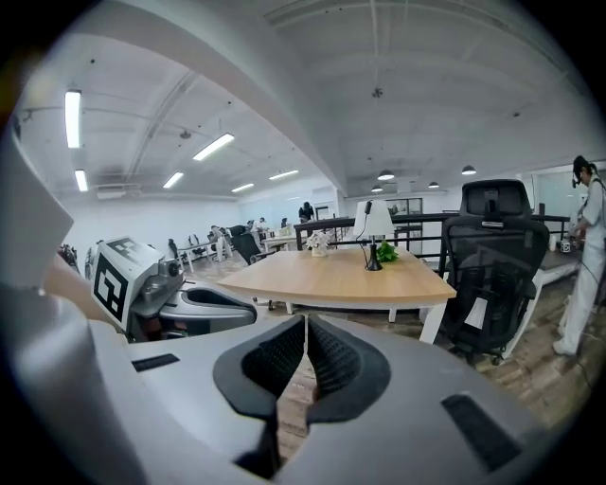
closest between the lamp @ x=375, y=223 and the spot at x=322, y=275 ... the lamp @ x=375, y=223
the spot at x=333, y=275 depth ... 79.7 cm
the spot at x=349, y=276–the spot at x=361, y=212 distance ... 34.8 cm
